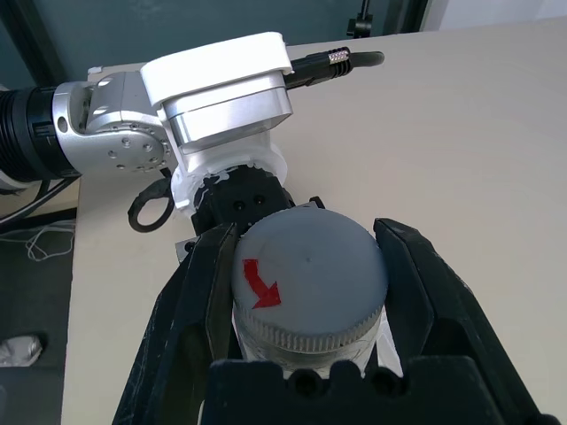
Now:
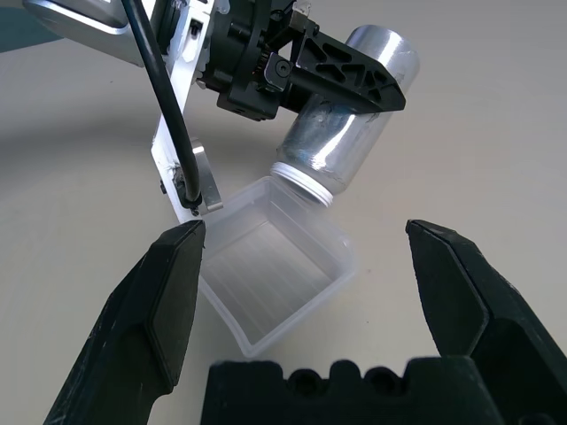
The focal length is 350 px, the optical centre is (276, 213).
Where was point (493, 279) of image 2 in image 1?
on the gripper
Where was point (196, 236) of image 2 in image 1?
on the gripper
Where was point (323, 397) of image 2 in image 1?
on the gripper
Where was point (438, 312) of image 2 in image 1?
on the gripper
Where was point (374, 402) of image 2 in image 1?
on the gripper
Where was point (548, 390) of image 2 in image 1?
on the gripper
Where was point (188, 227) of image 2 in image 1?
on the gripper
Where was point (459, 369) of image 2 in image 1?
on the gripper
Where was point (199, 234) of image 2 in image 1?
on the gripper
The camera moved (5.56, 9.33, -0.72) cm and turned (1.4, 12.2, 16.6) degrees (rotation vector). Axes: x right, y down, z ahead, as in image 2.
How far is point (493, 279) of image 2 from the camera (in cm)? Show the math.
Match in image 1: it moves with the camera, so can't triangulate
Estimated depth ≈ 8.4 cm
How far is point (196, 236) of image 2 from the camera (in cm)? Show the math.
Match in image 1: it moves with the camera, so can't triangulate
Estimated depth ≈ 11.3 cm
